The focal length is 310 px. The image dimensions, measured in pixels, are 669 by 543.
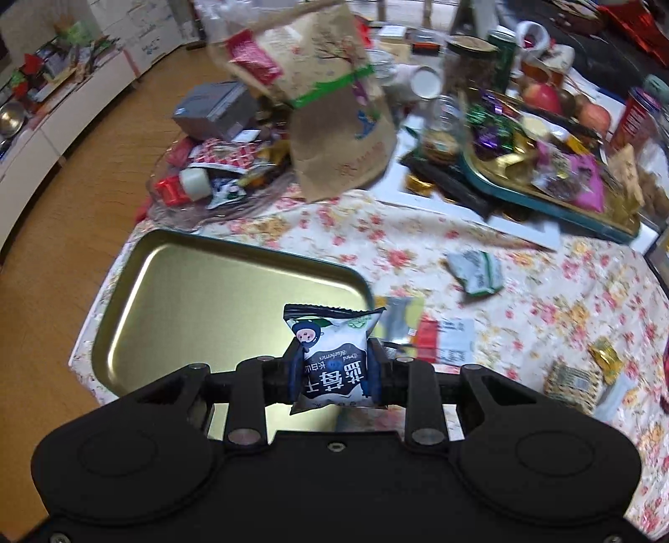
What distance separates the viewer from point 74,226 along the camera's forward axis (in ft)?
2.877

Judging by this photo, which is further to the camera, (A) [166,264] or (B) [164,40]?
(B) [164,40]

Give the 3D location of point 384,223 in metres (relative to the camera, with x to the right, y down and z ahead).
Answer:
(0.050, -0.052, 0.332)

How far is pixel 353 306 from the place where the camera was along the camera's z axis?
1.011 feet

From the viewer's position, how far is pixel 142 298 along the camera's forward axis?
13.21 inches

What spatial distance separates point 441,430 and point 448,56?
0.509m

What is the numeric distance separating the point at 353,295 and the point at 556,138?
329 millimetres

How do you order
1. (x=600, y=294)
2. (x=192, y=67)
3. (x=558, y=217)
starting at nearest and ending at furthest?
(x=600, y=294), (x=558, y=217), (x=192, y=67)

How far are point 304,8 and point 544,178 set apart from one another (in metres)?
0.328

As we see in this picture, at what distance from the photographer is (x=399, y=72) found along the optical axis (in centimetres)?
36.6

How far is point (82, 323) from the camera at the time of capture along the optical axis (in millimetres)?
677

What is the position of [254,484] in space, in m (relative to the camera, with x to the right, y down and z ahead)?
(-0.015, 0.039, 0.046)

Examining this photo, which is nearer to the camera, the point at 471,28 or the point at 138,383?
the point at 138,383

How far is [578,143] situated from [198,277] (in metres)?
0.527

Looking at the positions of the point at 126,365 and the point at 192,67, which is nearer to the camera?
the point at 126,365

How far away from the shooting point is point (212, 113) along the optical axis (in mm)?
344

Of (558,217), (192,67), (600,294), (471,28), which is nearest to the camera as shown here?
(600,294)

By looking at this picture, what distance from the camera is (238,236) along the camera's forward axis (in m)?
0.348

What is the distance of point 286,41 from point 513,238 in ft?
1.083

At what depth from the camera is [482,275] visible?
0.914 ft

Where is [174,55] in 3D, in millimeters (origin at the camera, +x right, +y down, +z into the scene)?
(-1173, -1561, 1615)

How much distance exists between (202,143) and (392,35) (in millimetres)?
409

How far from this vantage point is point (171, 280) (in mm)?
342
